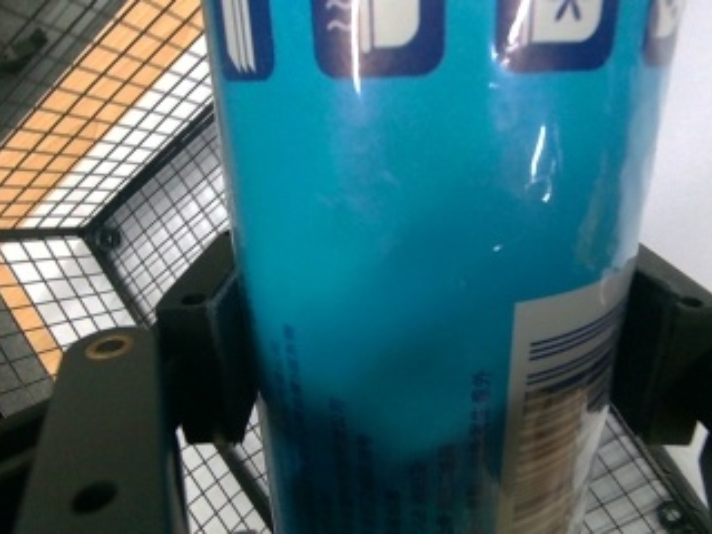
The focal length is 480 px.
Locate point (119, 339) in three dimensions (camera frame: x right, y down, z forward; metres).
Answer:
(-0.036, 0.011, 0.077)

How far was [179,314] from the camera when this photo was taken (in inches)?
3.00

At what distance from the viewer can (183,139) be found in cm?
27.7

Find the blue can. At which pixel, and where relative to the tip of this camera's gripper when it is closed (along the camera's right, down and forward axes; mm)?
[430, 223], offset (-9, -7, -54)

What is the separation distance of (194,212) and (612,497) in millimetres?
269

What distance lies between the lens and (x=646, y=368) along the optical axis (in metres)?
0.077

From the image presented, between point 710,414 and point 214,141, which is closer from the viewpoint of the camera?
point 710,414

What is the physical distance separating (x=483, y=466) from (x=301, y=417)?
0.090 ft

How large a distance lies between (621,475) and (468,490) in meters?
0.206

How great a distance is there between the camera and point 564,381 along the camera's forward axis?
67 mm

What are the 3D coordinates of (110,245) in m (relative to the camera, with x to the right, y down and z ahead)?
(-0.149, -0.013, 0.303)

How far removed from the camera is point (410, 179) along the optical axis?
2.17 inches

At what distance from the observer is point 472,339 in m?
0.062

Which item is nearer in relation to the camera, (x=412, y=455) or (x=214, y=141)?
(x=412, y=455)

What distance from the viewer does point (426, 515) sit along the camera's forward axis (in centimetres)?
7.1

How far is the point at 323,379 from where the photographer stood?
0.068 meters

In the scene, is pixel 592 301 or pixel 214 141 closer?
pixel 592 301

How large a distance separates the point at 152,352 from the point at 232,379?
14mm
